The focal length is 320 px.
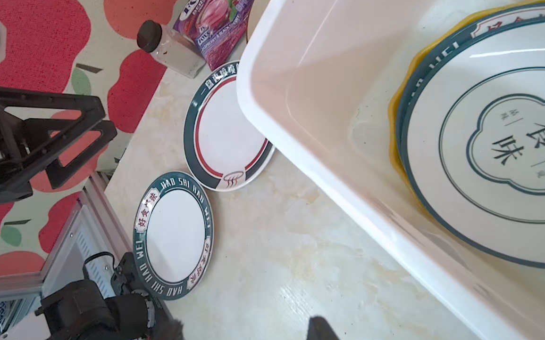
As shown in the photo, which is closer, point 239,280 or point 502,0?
point 502,0

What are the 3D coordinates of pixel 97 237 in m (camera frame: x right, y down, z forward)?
(-0.348, 0.124, 0.600)

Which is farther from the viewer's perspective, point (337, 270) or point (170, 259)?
point (170, 259)

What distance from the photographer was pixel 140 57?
0.582 meters

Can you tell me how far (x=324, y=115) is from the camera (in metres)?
0.326

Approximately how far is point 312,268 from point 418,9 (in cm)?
27.8

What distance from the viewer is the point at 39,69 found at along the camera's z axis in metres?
0.474

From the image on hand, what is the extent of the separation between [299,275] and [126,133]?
477 millimetres

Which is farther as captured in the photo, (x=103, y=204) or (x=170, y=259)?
(x=103, y=204)

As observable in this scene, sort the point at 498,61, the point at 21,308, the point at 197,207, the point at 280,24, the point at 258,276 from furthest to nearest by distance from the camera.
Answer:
the point at 21,308 → the point at 197,207 → the point at 258,276 → the point at 498,61 → the point at 280,24

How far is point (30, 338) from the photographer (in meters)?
0.337

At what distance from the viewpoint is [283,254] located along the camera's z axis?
1.294ft

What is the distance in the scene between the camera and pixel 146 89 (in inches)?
24.76

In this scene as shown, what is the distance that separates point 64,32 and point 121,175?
0.251 m

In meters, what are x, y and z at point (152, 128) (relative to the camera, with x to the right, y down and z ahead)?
(-0.224, -0.073, 0.564)

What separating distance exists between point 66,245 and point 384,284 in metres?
0.651

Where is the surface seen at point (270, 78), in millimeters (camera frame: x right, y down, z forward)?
(-3, -68, 250)

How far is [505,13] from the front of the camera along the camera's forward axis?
0.279 metres

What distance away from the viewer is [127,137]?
0.654 meters

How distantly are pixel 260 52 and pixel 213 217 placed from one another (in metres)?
0.276

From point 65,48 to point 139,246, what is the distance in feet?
1.091

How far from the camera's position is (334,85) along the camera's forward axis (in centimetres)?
31.6

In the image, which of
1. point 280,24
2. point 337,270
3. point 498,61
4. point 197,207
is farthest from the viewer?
point 197,207
